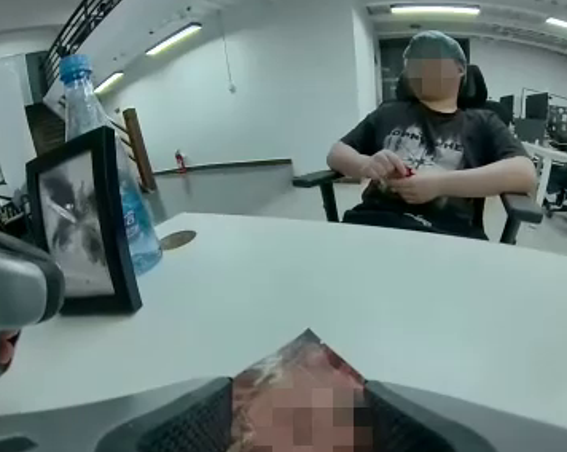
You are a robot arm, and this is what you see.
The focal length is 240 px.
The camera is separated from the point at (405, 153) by 68.6cm.
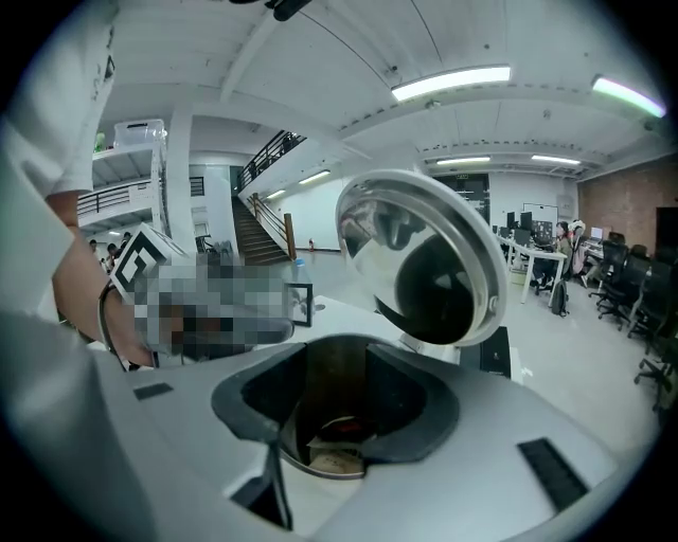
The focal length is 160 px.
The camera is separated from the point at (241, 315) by 13.3cm.
